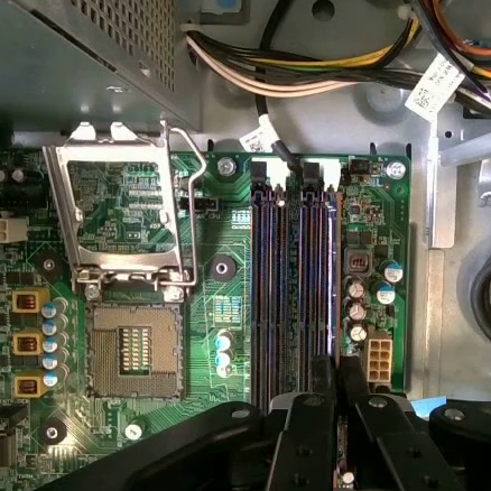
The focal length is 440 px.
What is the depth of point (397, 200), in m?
0.191
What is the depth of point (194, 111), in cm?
18.3
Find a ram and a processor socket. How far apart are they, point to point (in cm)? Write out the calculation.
Ram: at (334, 296), depth ≈ 18.0 cm
Processor socket: at (130, 345), depth ≈ 19.2 cm
Offset across the image ≈ 9.1 cm
Depth offset = 19.2 - 18.0 = 1.2 cm
Total distance = √(offset across the image² + depth offset²) = √(9.1² + 1.2²) = 9.2 cm
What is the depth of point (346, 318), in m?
0.185
